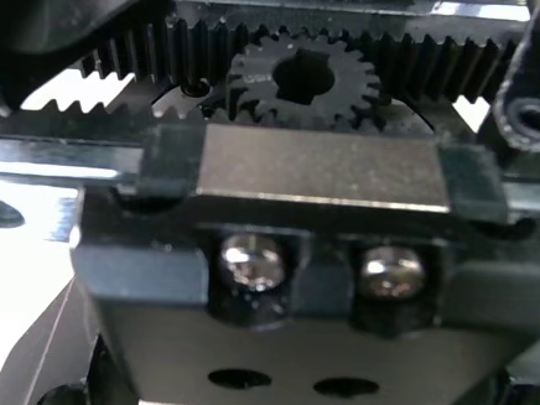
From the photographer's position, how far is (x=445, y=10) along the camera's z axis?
0.067 m

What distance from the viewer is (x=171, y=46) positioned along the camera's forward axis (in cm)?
6.8

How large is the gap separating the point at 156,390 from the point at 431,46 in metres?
0.054

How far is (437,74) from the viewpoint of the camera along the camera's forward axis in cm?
6.8

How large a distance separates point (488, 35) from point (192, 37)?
0.125ft

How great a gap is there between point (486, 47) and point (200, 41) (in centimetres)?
3.7

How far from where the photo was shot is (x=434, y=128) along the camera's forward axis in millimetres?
66

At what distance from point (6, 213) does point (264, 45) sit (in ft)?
0.120

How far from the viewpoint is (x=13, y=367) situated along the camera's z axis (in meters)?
0.058

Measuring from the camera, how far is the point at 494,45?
64 millimetres

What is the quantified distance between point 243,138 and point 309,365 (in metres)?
0.024

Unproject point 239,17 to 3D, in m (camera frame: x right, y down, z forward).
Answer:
(-0.004, -0.024, 0.064)

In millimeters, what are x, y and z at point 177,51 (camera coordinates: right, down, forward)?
(-13, -22, 69)

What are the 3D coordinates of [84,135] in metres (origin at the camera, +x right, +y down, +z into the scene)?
(-0.020, -0.007, 0.052)

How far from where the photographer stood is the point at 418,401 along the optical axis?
56 millimetres

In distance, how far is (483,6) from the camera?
6.9 centimetres

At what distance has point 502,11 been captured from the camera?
6.8cm

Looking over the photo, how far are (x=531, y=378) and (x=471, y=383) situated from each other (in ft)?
0.050
